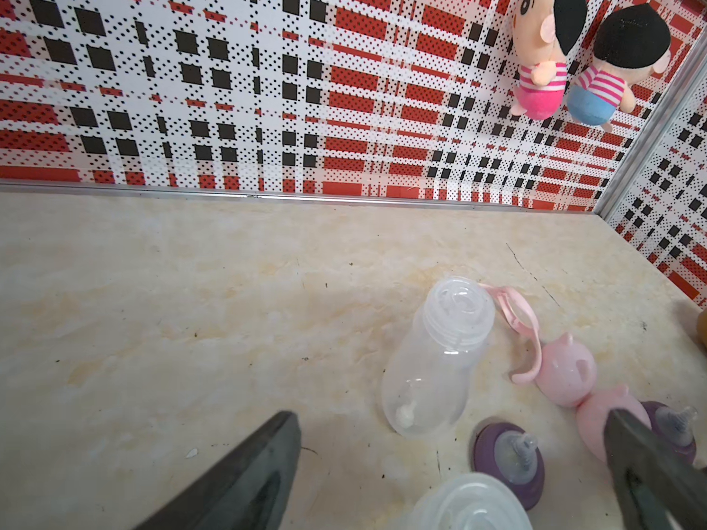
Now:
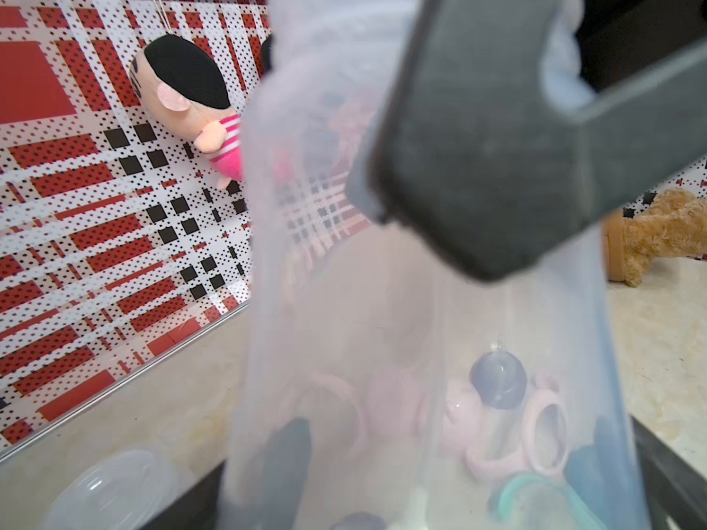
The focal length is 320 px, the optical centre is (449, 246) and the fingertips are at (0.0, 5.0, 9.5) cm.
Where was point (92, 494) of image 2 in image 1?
[457, 296]
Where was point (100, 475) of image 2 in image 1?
[461, 286]
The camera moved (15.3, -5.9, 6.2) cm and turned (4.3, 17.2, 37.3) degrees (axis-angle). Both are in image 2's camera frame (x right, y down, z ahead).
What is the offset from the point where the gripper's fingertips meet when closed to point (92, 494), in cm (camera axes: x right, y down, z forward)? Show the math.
Match in image 1: (457, 296)
Lens distortion: small
Corrected for the turn = (457, 296) rotated by (-4.3, -17.2, -37.3) degrees = (403, 336)
Shift in x = 403 − 92 = 311 px
Pixels from centre = 403 − 449 = -46 px
Depth = (focal length × move right − pixels from centre × move ahead) ÷ shift = (320 × 15.3 − (-46) × 6.2) ÷ 311 = (4896 − (-285.2)) ÷ 311 = 5181.2 ÷ 311 = 16.7 cm
Right of the camera ≈ -18.7 cm
Down from the camera ≈ 12.2 cm
Offset = (right, down, depth) − fingertips = (-18.7, 12.2, 16.7) − (0.0, 5.0, 9.5) = (-18.7, 7.2, 7.2) cm
Between the fingers? no
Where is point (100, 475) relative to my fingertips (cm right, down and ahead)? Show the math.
Match in image 1: (461, 286)
Lens distortion: small
Corrected for the turn = (461, 286) rotated by (-4.3, -17.2, -37.3) degrees = (400, 325)
Shift in x = 400 − 100 = 300 px
Pixels from centre = 400 − 449 = -49 px
Depth = (focal length × move right − pixels from centre × move ahead) ÷ shift = (320 × 15.3 − (-49) × 6.2) ÷ 300 = (4896 − (-303.8)) ÷ 300 = 5199.8 ÷ 300 = 17.3 cm
Right of the camera ≈ -19.0 cm
Down from the camera ≈ 11.6 cm
Offset = (right, down, depth) − fingertips = (-19.0, 11.6, 17.3) − (0.0, 5.0, 9.5) = (-19.0, 6.6, 7.8) cm
Between the fingers? no
